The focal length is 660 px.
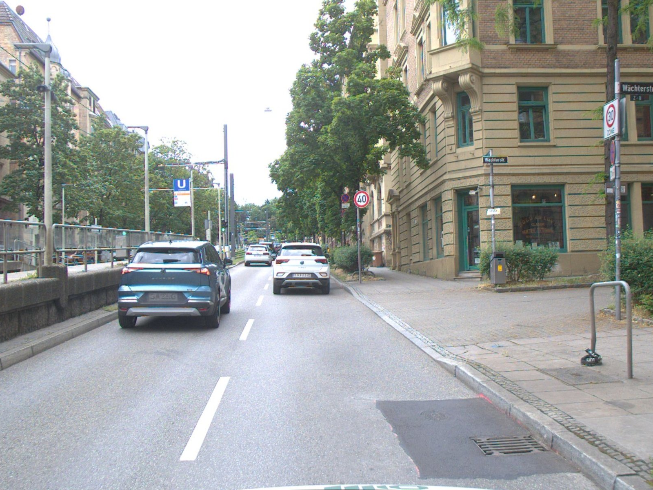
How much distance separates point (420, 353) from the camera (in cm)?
927

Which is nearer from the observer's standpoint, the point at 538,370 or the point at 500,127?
the point at 538,370

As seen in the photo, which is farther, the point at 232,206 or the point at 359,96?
the point at 232,206

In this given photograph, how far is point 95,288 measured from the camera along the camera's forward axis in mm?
13534

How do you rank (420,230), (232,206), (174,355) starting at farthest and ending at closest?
(232,206) > (420,230) > (174,355)

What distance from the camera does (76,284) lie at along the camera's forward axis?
40.4ft

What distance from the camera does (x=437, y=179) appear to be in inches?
1000

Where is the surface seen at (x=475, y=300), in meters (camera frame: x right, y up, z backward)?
(3.63, -1.29, -16.02)

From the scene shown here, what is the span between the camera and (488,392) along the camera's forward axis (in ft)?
22.0

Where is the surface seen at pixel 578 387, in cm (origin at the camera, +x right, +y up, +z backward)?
(241, -130, -625)

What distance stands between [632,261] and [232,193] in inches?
1875

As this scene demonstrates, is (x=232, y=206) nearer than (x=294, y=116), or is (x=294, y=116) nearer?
(x=294, y=116)

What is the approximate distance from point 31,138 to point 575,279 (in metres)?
48.3

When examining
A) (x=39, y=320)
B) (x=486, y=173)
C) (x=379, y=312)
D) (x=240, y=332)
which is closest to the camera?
(x=39, y=320)

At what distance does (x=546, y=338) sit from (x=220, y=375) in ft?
15.9

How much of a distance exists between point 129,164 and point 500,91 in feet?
160

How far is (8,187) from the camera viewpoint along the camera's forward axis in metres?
48.5

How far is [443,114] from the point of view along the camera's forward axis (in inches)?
953

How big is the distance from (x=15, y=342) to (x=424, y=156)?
16899 millimetres

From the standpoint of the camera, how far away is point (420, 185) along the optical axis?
28544mm

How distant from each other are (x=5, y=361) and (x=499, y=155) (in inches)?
719

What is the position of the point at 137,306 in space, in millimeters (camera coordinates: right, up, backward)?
(-3091, -954, -10891)

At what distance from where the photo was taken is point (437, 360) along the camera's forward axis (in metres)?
8.84
